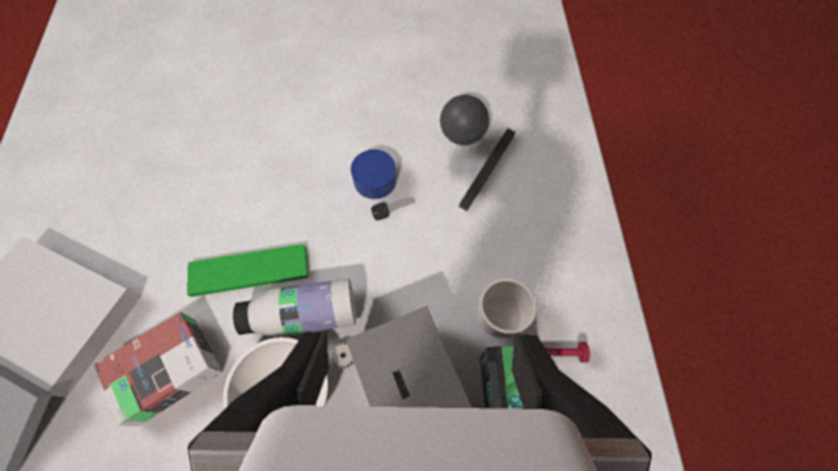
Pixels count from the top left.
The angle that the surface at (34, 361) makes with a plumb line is 90°.
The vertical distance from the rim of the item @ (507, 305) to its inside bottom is 4 centimetres.
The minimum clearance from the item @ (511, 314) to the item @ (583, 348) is 2 centimetres.
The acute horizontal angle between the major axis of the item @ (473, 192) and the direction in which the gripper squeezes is 60°.
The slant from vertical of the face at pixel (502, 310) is 90°.
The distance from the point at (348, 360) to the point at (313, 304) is 6 centimetres.
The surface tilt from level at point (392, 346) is 0°.
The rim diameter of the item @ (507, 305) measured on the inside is 4 centimetres.
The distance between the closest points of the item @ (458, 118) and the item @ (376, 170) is 6 centimetres.
